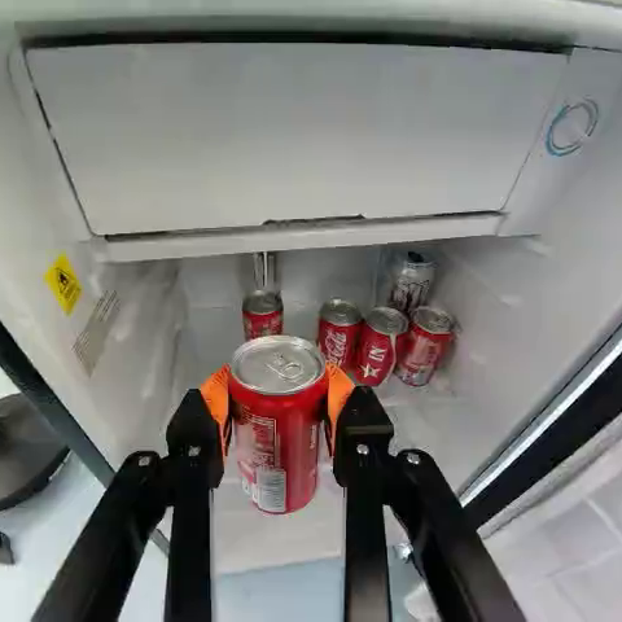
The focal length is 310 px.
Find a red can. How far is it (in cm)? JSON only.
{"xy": [279, 447], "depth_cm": 14.6}
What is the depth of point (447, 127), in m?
0.207
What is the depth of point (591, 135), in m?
0.221
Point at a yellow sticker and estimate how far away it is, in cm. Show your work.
Pixel: (64, 284)
Endpoints: (52, 262), (76, 305)
Size in the image = sqrt((76 - 52)**2 + (305 - 262)**2) = 49 px
Actual size ~ 3.2 cm
Distance = focal length * actual size / size in the image = 310 * 3.2 / 49 = 20.2 cm
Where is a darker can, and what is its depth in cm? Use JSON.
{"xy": [412, 281], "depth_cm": 40.6}
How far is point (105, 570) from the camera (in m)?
0.088
